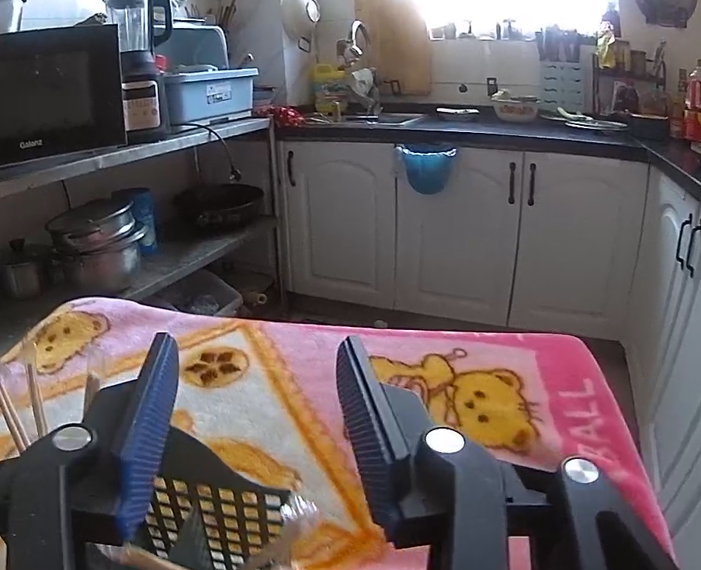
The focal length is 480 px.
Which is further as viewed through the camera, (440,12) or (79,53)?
(440,12)

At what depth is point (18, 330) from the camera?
866mm

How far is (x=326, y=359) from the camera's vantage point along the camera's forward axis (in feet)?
1.983

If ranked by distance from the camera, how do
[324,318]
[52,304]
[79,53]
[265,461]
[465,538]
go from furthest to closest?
[324,318]
[52,304]
[79,53]
[265,461]
[465,538]

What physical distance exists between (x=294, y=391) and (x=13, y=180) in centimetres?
66.6

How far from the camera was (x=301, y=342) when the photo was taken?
2.101 feet

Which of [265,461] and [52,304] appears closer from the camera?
[265,461]

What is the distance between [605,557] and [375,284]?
5.409ft

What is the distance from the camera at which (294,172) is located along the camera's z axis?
1.637m

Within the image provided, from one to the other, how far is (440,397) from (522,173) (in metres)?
1.027

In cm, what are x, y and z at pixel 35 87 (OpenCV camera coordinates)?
(-57.6, -36.3, 68.6)

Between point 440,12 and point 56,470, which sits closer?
point 56,470

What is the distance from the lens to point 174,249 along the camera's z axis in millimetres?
1350

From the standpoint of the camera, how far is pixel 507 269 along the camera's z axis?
149.6 cm

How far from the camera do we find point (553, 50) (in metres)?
1.622

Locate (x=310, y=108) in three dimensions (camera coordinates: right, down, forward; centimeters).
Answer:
(-16.2, -77.0, 198.5)

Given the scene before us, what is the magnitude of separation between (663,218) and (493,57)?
3.355ft

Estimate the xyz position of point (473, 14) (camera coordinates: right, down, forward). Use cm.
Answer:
(57.6, -111.1, 174.8)

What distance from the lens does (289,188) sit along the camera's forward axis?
1672 mm

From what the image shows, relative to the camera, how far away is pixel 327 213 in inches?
65.00

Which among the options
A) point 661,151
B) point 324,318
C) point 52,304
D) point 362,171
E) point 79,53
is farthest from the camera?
point 324,318

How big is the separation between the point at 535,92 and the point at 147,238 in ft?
5.065

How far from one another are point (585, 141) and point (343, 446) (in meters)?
1.202
